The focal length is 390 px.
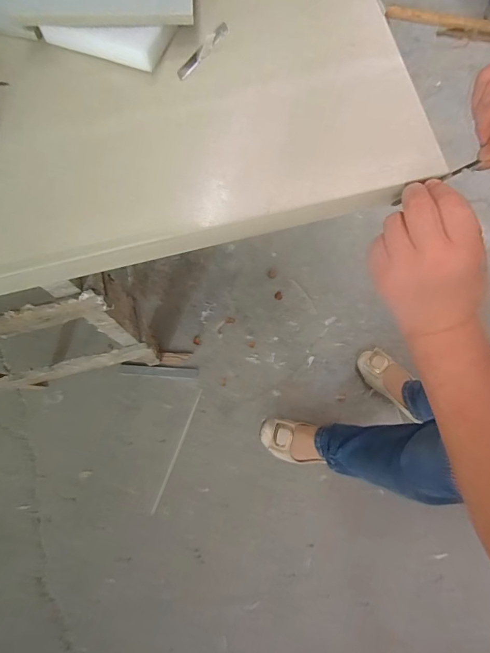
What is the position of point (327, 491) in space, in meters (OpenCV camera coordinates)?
(0.211, 0.422, 0.993)

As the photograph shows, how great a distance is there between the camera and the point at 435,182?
0.31 meters

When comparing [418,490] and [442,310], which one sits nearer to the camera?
[442,310]

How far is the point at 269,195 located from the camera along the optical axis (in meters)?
0.32

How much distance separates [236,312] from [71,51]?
78.6 centimetres

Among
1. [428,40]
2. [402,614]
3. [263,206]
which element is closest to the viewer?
[263,206]

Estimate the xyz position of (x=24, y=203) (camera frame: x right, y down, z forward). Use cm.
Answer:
(-17.9, -9.9, 31.7)

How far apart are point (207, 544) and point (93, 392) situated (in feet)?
1.59

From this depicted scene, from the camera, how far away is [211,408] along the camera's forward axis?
40.91 inches

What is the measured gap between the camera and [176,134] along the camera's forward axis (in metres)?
0.33

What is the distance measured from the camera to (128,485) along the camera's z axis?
98.7cm

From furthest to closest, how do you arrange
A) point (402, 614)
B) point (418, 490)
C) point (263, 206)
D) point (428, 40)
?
1. point (428, 40)
2. point (402, 614)
3. point (418, 490)
4. point (263, 206)

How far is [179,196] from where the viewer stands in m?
0.32

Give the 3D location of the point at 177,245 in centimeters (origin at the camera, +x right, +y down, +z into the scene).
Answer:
(-5.6, -6.7, 32.3)

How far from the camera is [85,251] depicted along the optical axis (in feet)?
0.99

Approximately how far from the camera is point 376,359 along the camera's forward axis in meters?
1.02

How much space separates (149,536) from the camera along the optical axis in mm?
959

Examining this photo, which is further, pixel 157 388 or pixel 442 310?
pixel 157 388

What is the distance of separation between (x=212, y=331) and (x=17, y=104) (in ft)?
2.54

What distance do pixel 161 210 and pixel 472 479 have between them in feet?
1.03

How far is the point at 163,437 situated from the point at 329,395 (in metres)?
0.45

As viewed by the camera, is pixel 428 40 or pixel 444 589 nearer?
pixel 444 589

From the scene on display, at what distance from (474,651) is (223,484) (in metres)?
0.71
